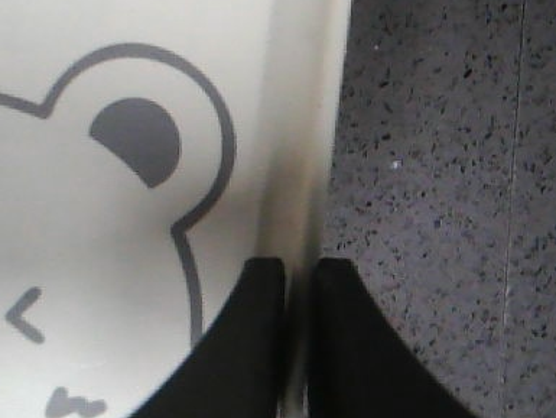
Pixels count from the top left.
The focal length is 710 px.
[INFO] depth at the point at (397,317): 0.268 m
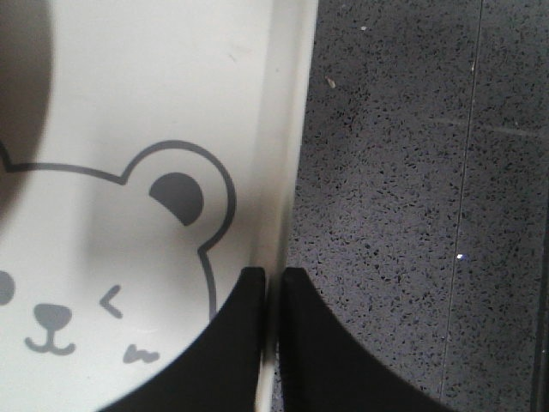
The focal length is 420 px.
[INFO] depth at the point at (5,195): 0.137 m
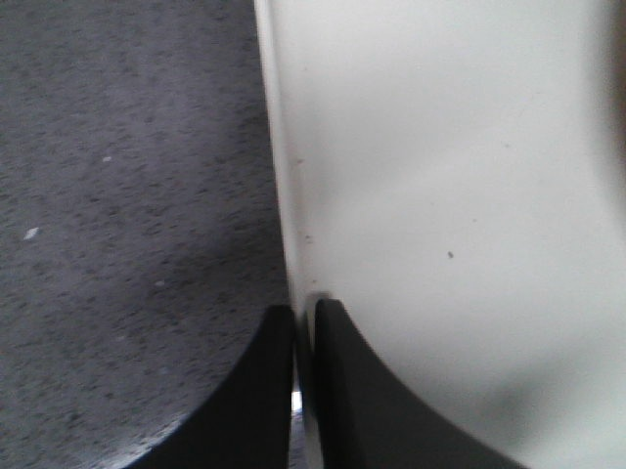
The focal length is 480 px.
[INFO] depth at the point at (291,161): 0.146 m
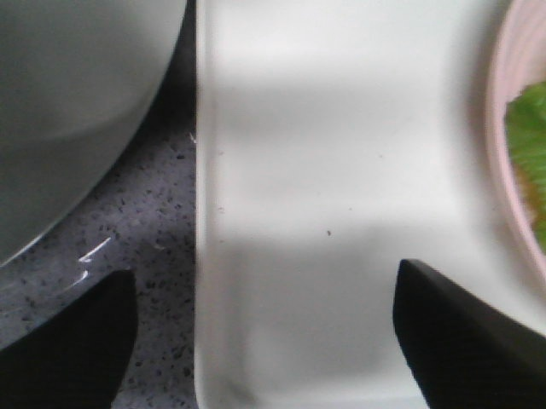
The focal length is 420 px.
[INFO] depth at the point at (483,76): 0.171 m
